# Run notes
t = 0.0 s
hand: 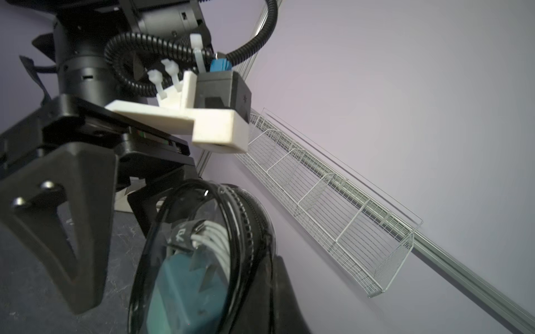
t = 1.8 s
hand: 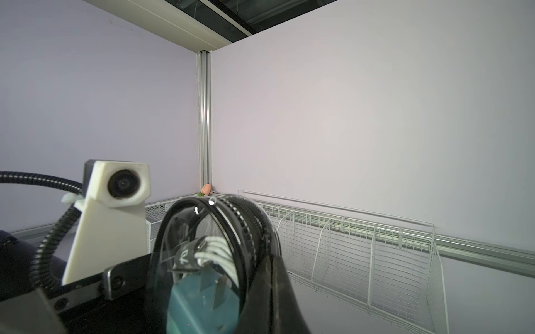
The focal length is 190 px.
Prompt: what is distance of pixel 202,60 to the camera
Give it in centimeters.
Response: ~76 centimetres

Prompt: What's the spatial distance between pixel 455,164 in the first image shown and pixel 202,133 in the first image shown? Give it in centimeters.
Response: ~52 centimetres

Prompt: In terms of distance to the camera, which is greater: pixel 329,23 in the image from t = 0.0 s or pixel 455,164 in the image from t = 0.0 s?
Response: pixel 329,23 in the image from t = 0.0 s

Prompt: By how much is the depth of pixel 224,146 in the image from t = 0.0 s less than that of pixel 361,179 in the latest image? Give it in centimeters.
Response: 36 centimetres

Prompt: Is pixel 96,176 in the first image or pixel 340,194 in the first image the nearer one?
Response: pixel 96,176 in the first image

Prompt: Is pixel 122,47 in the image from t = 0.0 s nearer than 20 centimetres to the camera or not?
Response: yes

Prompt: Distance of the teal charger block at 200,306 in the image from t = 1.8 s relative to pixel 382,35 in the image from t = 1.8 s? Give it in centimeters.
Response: ~56 centimetres

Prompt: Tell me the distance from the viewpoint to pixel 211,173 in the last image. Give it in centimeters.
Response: ~80 centimetres

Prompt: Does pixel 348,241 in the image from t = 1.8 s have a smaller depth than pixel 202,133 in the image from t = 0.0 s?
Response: no

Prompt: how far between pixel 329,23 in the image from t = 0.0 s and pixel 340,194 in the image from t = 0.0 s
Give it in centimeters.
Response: ~49 centimetres

